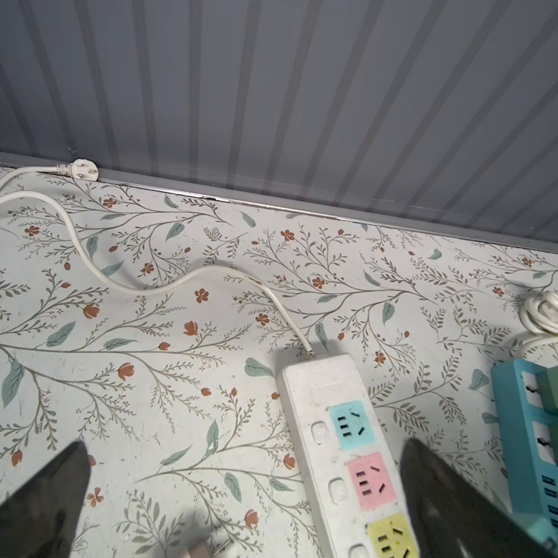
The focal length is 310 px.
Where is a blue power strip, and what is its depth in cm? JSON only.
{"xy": [548, 491], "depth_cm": 28.0}
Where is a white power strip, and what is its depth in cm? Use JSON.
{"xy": [347, 466], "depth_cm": 26.5}
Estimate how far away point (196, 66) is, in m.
0.351
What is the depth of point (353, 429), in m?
0.281
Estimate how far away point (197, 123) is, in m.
0.405
